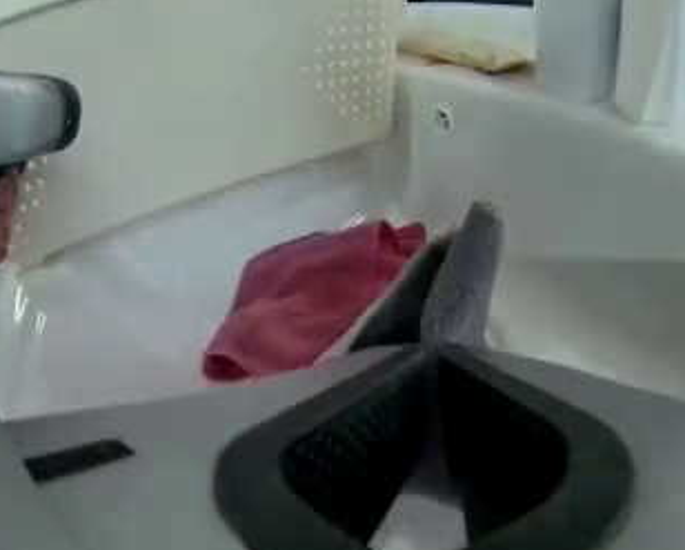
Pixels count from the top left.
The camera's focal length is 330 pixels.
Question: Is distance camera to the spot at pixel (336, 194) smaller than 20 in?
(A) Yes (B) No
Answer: A

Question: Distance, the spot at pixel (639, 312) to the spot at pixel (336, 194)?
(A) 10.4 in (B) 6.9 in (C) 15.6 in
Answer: A

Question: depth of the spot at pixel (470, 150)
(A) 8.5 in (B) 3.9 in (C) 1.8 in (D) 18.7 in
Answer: A

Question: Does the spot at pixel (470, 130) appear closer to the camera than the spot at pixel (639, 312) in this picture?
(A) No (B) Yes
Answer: A

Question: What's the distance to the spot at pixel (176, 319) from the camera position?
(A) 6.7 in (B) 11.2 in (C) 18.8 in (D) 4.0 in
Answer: B

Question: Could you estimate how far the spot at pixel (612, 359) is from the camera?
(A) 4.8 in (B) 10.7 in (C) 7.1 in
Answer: C

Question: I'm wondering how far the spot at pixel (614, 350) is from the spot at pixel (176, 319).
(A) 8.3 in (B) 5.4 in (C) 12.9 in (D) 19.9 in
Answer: C

